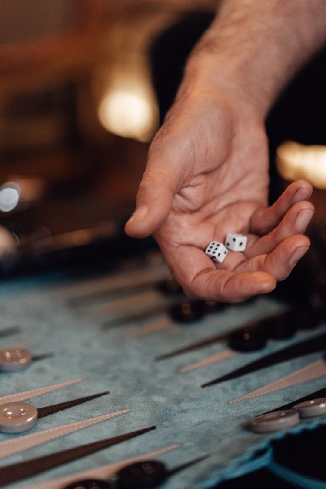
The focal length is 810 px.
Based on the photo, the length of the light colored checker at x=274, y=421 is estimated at 3.3 cm.
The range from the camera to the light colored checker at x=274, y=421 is 53.2 cm.
